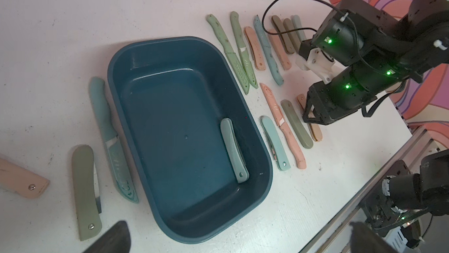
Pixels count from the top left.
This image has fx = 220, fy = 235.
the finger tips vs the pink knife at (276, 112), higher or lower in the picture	lower
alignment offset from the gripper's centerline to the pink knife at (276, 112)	7.6 centimeters to the right; 10.8 centimeters down
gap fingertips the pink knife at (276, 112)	33.6 centimeters
